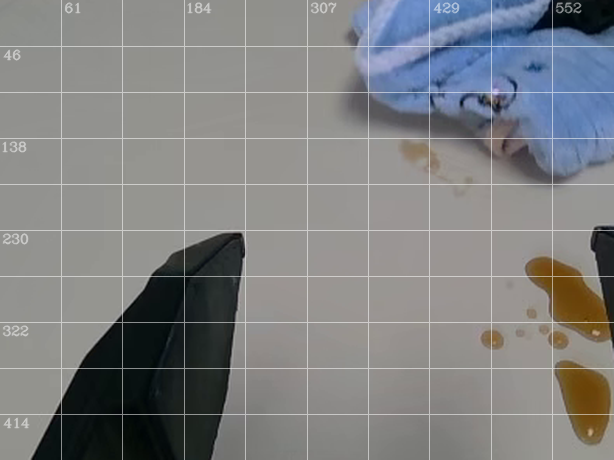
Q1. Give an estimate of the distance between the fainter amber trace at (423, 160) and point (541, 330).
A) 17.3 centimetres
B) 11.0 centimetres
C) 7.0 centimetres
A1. B)

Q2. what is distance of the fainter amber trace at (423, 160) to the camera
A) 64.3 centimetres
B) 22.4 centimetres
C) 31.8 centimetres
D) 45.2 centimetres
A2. C)

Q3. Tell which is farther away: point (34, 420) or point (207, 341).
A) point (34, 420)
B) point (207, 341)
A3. A)

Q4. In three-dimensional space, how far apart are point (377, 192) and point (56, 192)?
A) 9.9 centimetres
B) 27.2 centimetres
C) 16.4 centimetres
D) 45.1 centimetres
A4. C)

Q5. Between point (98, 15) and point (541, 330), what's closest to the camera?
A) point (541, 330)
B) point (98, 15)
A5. A)

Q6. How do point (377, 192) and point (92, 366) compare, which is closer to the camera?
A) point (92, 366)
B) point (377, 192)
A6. A)

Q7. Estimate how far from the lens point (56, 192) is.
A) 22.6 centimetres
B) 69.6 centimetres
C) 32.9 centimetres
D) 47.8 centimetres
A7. C)

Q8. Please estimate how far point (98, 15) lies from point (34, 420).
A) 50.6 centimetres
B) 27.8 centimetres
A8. B)

